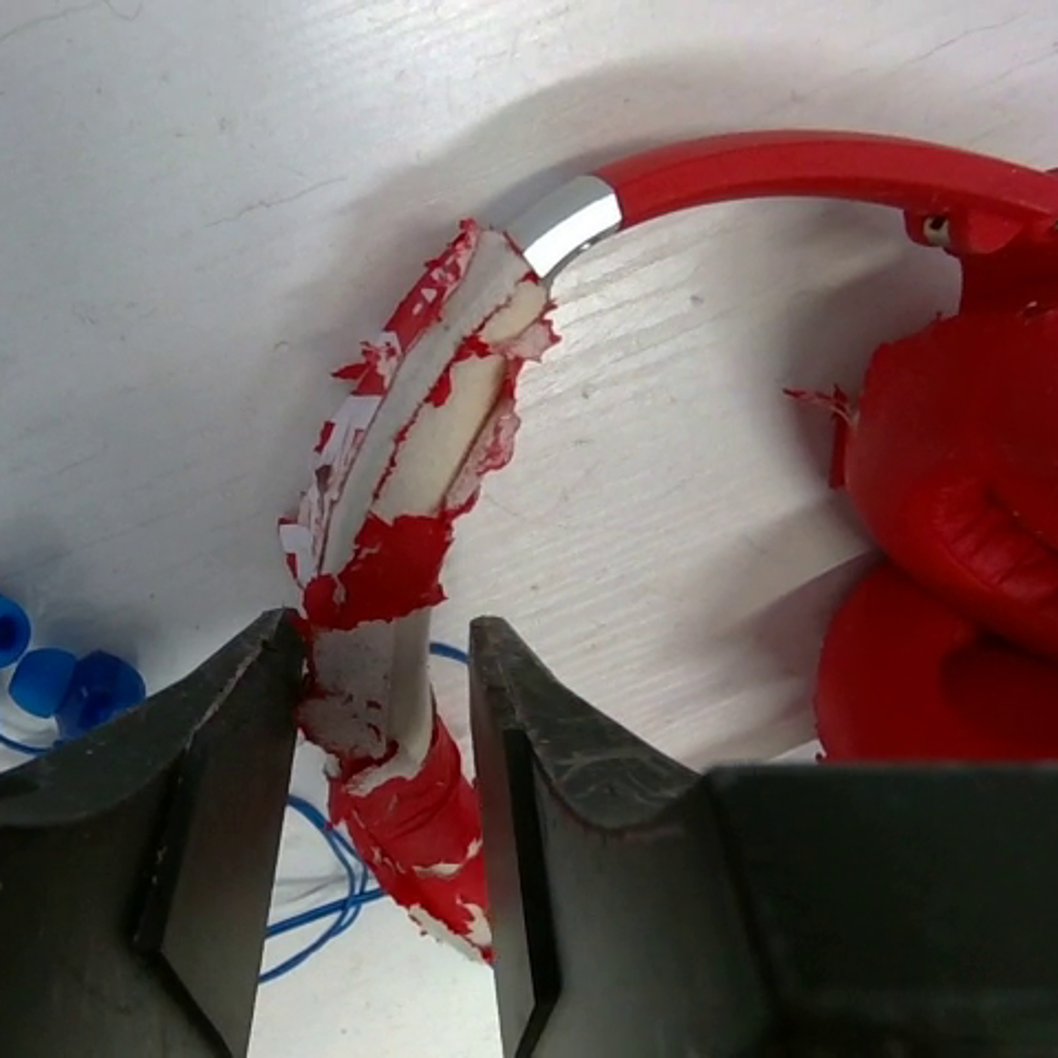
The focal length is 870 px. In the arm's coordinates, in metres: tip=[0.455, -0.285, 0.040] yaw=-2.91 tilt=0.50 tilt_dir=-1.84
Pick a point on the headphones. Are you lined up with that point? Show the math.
Headphones: at (986, 441)
Where the gripper would land: (382, 634)
Offset right in the picture ~ 0.093 m
Offset up in the picture ~ 0.034 m
Picture right, in the arm's axes = (cos(yaw), sin(yaw)) = (cos(-2.91), sin(-2.91)) = (-0.973, -0.230)
Picture up, in the arm's axes = (-sin(yaw), cos(yaw)) = (0.230, -0.973)
Move = offset right * picture right + offset up * picture up = 0.093 * (-0.973, -0.230) + 0.034 * (0.230, -0.973) = (-0.083, -0.054) m
Goal = tip + move = (0.455, -0.285) + (-0.083, -0.054) = (0.372, -0.339) m
Distance to move = sqrt((-0.083)**2 + (-0.054)**2) = 0.099 m
Lined up (within 0.02 m)? 0.099 >= 0.02, so no
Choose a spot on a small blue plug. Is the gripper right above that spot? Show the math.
Small blue plug: at (84, 693)
Where the gripper would land: (382, 634)
Offset right in the picture ~ -0.050 m
Offset up in the picture ~ -0.008 m
Picture right, in the arm's axes = (cos(yaw), sin(yaw)) = (cos(-2.91), sin(-2.91)) = (-0.973, -0.230)
Picture up, in the arm's axes = (-sin(yaw), cos(yaw)) = (0.230, -0.973)
Move = offset right * picture right + offset up * picture up = -0.050 * (-0.973, -0.230) + (-0.008) * (0.230, -0.973) = (0.047, 0.019) m
Goal = tip + move = (0.455, -0.285) + (0.047, 0.019) = (0.502, -0.266) m
Distance to move = sqrt(0.047**2 + 0.019**2) = 0.051 m
Lined up (within 0.02 m)? 0.051 >= 0.02, so no
